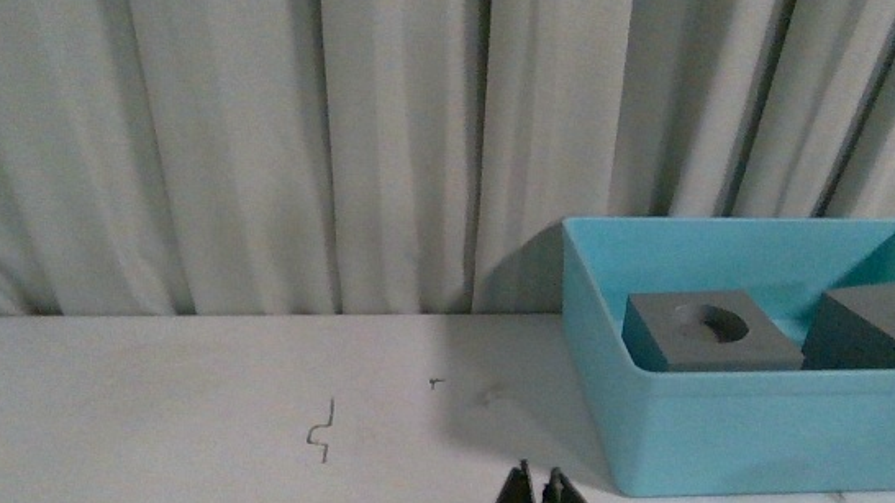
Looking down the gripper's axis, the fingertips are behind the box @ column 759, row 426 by nine inches.
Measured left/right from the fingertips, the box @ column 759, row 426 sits seven inches right.
